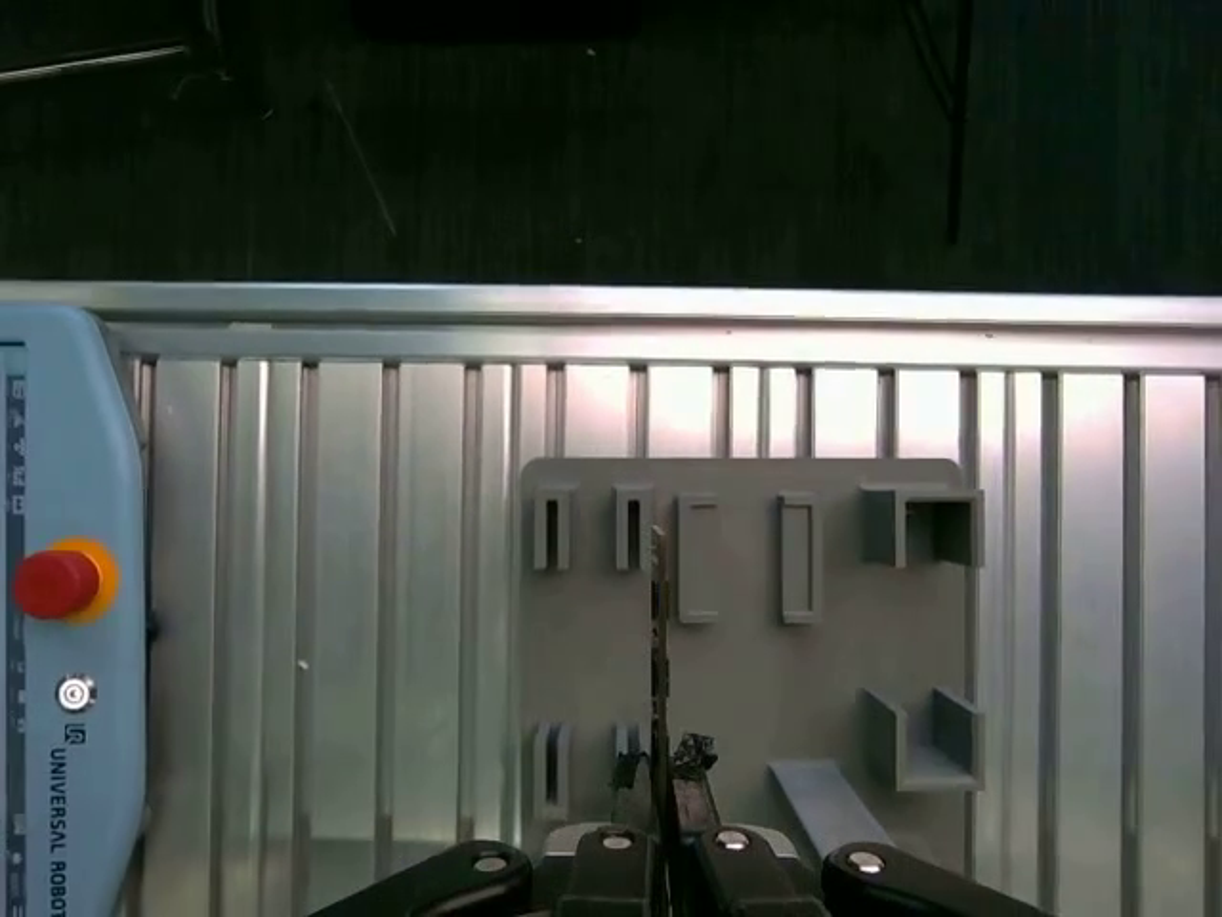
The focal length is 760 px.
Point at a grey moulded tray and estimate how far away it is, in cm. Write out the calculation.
Location: (816, 577)
Edges: (518, 659), (964, 663)
Size in the image = √((964 − 518)² + (663 − 659)²) = 446 px
Actual size ≈ 20.9 cm
Depth = focal length × actual size / size in the image = 760 × 20.9 / 446 = 35.6 cm
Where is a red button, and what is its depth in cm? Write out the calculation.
Location: (58, 583)
Edges: (57, 551), (57, 618)
Size in the image = 618 − 551 = 67 px
Actual size ≈ 2.8 cm
Depth = focal length × actual size / size in the image = 760 × 2.8 / 67 = 31.8 cm
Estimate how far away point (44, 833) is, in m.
0.327
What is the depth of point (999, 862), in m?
0.357
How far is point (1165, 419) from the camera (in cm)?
36.0
